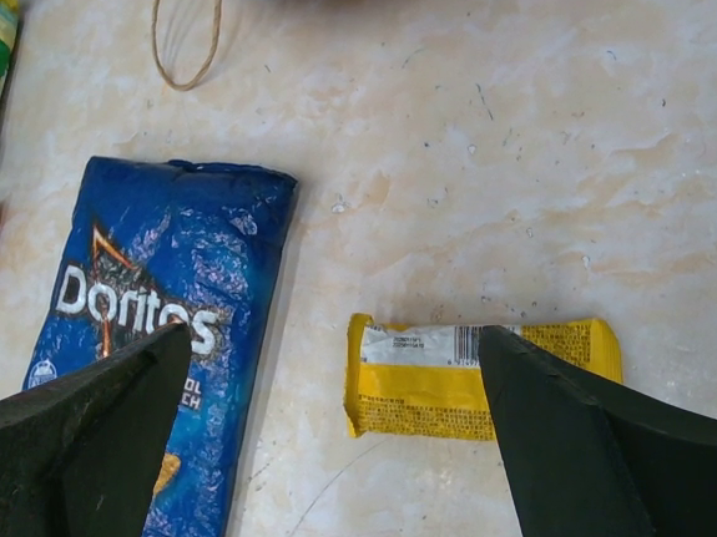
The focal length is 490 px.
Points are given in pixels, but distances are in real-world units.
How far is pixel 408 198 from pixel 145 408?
0.197 m

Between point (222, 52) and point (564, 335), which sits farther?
point (222, 52)

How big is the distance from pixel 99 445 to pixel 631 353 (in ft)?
0.725

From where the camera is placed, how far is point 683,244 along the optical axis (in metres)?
0.225

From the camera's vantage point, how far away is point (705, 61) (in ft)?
0.769

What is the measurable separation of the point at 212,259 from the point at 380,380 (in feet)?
0.393

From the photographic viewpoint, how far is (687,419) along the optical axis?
0.262 ft

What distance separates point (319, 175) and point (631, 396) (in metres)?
0.238

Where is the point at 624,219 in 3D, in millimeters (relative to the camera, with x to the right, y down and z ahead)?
(128, -23, 236)

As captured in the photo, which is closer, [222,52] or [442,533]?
[442,533]

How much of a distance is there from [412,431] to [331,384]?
0.057m

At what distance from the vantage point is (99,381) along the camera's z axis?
3.66 inches

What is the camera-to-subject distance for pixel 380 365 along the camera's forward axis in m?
0.247

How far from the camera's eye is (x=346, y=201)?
0.293 m

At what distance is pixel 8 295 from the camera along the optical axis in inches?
15.54

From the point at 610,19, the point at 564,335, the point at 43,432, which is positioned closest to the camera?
the point at 43,432

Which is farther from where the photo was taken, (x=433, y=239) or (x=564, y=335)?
(x=433, y=239)

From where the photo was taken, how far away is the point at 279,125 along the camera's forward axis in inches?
12.60

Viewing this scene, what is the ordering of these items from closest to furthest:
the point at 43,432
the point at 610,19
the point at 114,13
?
the point at 43,432, the point at 610,19, the point at 114,13

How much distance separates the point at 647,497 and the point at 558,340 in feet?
0.538

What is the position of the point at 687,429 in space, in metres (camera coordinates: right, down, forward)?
(0.048, 0.024, 0.072)

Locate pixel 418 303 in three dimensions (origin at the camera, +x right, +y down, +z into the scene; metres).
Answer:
(0.032, 0.019, 0.267)

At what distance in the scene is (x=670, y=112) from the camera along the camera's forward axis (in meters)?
0.236
